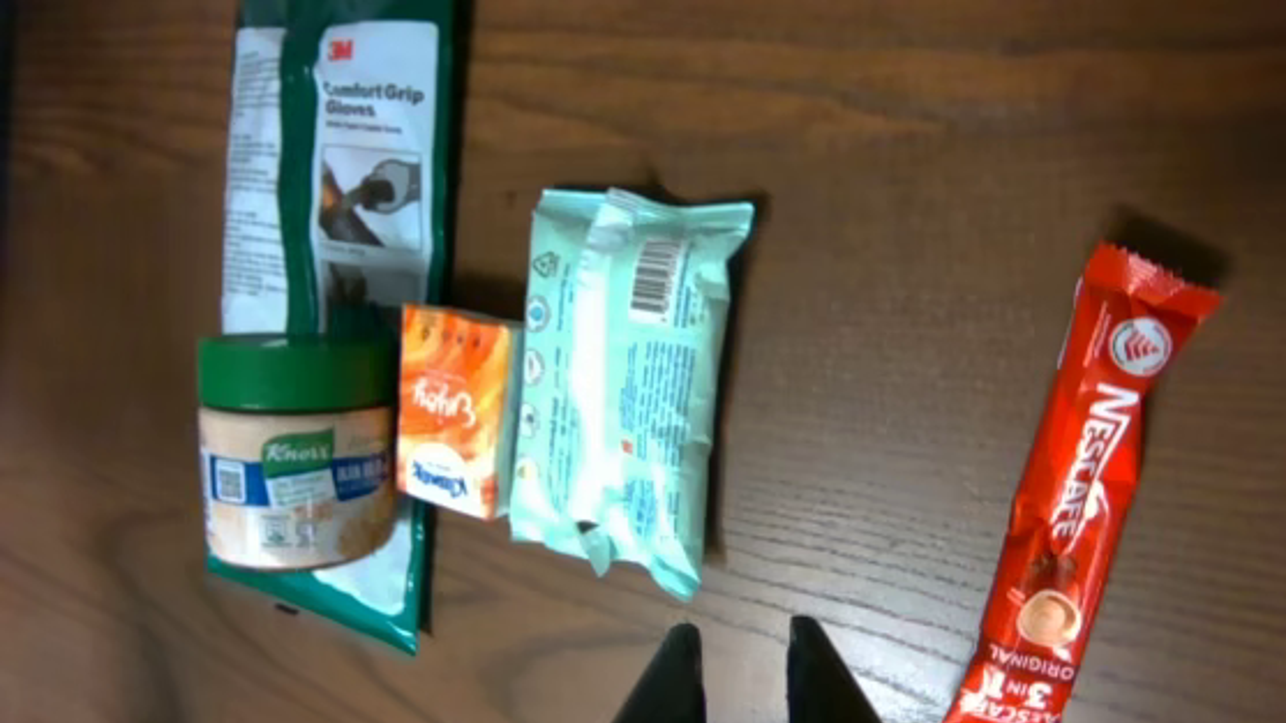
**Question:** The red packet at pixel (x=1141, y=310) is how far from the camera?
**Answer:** 19.2 cm

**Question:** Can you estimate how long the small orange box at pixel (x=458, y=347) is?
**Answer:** 7.3 cm

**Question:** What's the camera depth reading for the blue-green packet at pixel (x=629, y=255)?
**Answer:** 24.8 cm

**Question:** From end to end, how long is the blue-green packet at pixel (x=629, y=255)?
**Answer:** 13.0 cm

